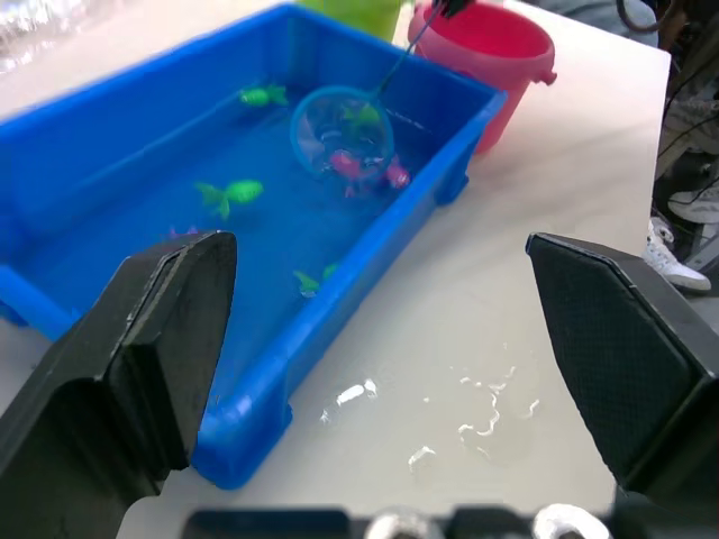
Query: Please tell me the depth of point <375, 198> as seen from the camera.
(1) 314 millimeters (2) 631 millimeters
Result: 1
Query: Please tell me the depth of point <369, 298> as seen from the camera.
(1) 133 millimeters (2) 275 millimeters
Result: 2
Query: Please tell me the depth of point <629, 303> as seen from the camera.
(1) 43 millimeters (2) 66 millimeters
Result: 2
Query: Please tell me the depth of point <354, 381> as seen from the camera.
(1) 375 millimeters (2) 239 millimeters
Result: 2
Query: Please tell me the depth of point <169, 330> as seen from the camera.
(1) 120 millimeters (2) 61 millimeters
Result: 2
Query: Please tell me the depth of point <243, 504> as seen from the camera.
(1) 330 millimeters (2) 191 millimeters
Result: 2
